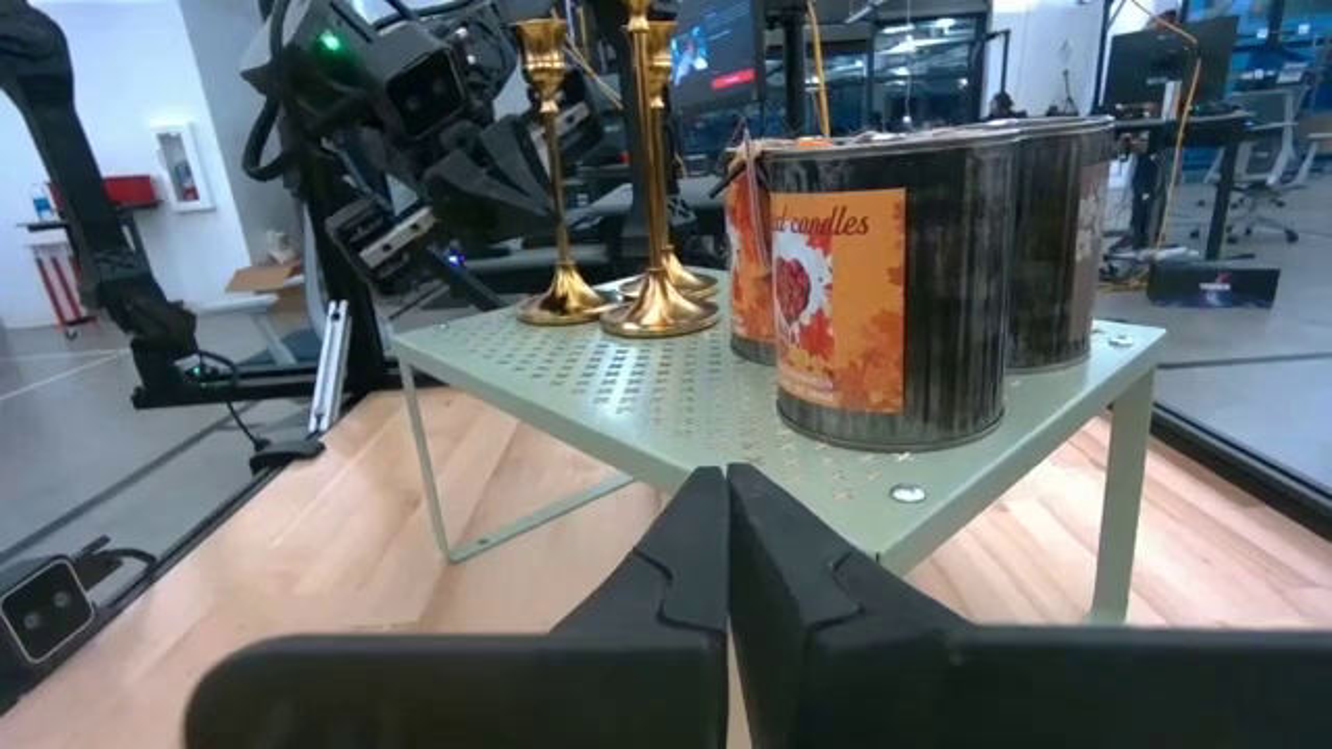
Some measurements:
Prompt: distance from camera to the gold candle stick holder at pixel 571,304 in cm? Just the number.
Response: 39.4

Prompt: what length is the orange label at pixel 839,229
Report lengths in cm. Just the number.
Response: 5.7

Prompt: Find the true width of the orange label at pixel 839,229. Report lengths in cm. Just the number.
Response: 3.6

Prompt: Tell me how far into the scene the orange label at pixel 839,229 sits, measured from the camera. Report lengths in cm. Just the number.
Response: 17.1

